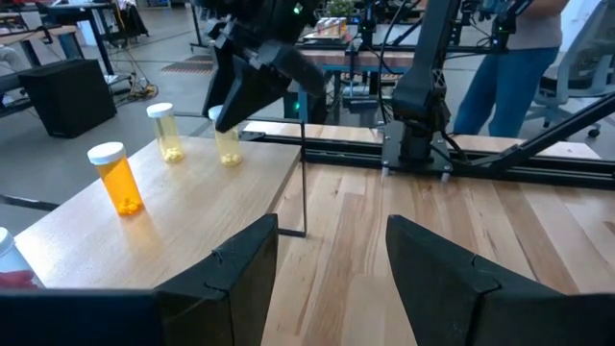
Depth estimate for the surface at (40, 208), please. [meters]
1.85
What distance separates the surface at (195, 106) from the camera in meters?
3.17
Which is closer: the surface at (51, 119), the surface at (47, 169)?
surface at (47, 169)
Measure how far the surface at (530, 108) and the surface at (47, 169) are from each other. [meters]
3.72
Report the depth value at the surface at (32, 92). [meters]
2.47
